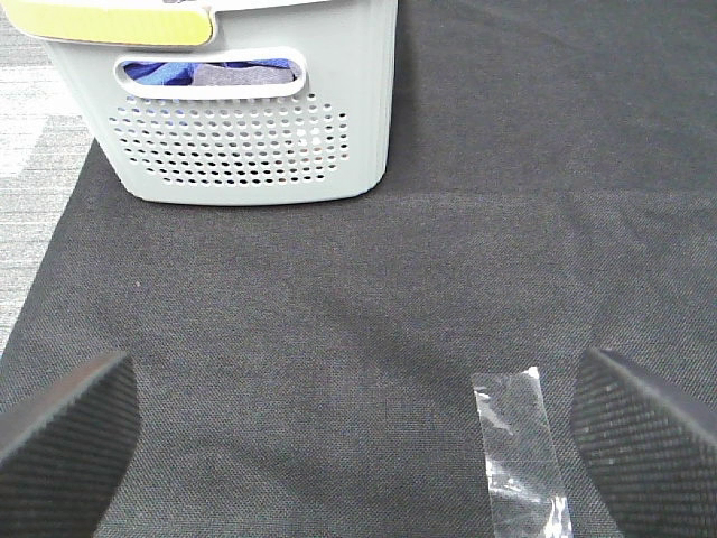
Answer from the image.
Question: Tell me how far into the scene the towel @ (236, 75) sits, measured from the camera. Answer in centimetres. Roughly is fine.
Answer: ~38 centimetres

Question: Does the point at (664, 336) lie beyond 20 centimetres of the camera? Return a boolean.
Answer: True

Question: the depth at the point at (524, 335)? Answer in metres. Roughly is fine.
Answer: ~0.39 metres

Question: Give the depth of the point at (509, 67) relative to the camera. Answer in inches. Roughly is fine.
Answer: ~23 inches

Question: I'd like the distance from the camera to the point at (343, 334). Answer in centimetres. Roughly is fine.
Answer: ~40 centimetres

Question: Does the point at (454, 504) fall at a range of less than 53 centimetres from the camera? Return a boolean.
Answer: True

